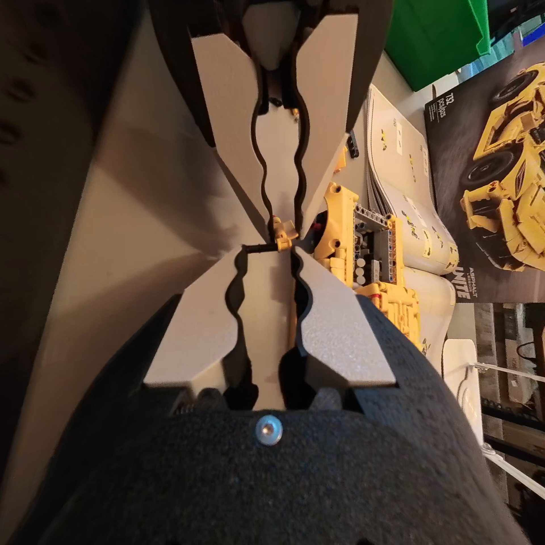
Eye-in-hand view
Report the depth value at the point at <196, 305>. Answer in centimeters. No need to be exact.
Roughly 9 centimeters.

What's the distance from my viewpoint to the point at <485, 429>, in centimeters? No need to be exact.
Depth: 230 centimeters.

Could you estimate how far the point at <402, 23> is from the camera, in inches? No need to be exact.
About 13 inches from the camera.

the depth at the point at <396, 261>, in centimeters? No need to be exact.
That's 23 centimeters.

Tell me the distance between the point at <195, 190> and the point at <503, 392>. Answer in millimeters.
Straight line: 4210 millimeters.

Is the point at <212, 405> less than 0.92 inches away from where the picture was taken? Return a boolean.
False

